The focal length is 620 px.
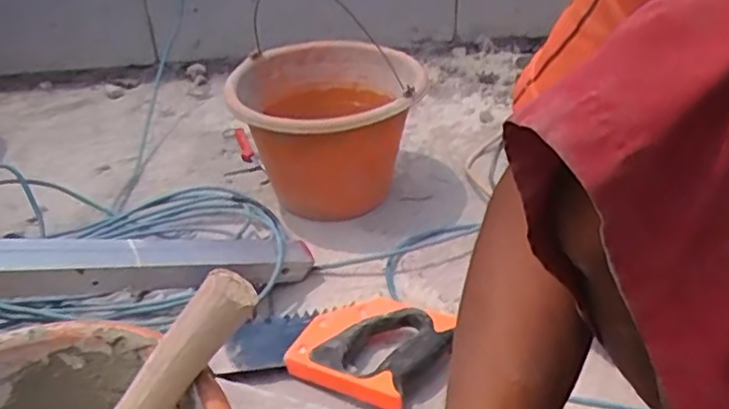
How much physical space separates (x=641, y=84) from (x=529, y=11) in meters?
1.29

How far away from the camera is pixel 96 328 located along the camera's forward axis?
434 mm

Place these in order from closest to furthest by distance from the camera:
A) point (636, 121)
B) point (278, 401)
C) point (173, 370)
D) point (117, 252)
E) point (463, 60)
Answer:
point (636, 121) < point (173, 370) < point (278, 401) < point (117, 252) < point (463, 60)

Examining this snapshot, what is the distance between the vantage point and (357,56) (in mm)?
938

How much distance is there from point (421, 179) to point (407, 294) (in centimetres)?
25.1

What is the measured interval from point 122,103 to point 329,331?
2.676ft

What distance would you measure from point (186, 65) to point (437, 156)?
61.1 cm

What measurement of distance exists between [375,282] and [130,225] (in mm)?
324

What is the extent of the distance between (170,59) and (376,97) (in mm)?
476

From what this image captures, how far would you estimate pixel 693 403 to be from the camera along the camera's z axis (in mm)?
232

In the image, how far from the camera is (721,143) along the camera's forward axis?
0.17 metres

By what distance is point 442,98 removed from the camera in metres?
1.11

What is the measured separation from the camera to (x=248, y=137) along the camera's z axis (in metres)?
1.03

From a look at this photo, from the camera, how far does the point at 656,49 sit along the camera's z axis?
0.17 m

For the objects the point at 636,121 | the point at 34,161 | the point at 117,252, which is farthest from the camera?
the point at 34,161

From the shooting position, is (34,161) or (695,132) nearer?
(695,132)

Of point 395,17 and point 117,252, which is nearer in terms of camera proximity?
point 117,252

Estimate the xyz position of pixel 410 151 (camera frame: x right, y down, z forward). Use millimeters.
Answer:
(71, -81, 962)

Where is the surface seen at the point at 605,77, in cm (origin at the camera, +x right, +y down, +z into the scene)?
(6.5, -3.5, 16.9)

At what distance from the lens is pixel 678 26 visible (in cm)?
17.2

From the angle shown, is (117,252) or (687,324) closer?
(687,324)

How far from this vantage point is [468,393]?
26.4cm

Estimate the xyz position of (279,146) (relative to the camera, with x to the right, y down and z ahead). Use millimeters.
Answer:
(-102, -70, 752)
